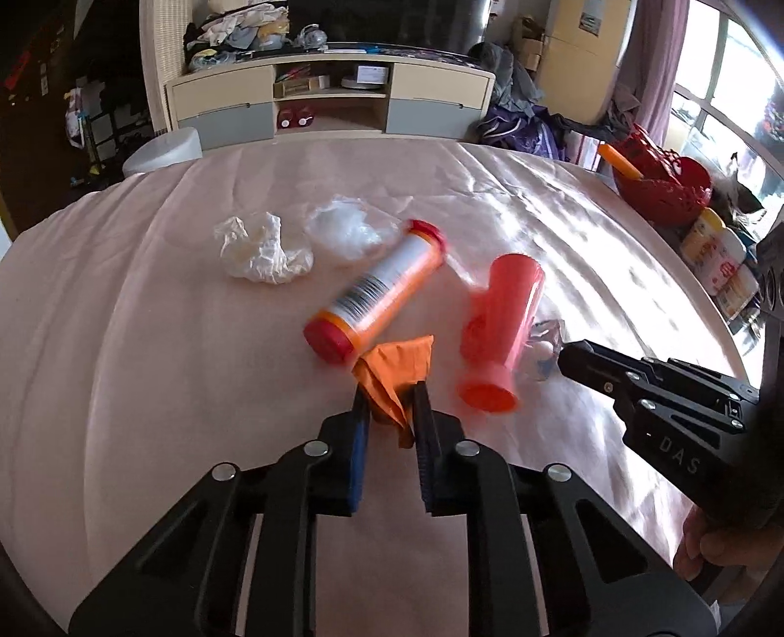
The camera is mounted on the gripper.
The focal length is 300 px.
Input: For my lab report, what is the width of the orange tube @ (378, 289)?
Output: 25 millimeters
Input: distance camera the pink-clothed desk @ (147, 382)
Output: 118 millimeters
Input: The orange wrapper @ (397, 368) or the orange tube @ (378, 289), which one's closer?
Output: the orange wrapper
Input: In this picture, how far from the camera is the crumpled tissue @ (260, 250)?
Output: 145 millimeters
